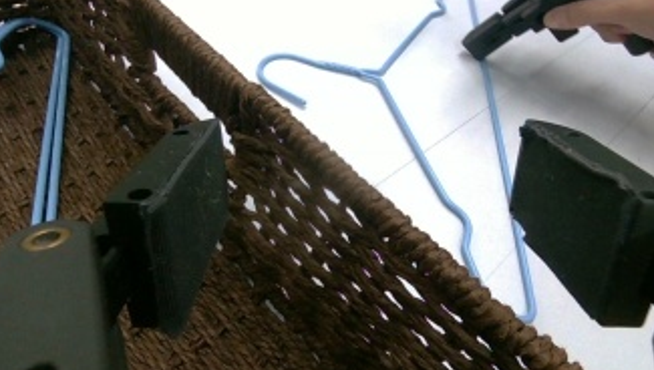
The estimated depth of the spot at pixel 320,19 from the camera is 0.41 m.
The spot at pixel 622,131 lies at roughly 0.38 m from the camera.
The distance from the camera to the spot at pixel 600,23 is 0.33 m.
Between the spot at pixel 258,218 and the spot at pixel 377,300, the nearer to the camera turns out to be the spot at pixel 377,300.
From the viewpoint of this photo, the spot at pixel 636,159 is 0.36 m away.
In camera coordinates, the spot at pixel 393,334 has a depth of 0.16 m.
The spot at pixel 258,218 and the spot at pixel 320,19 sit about 0.27 m from each other.
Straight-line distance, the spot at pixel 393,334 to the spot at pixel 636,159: 0.32 m.
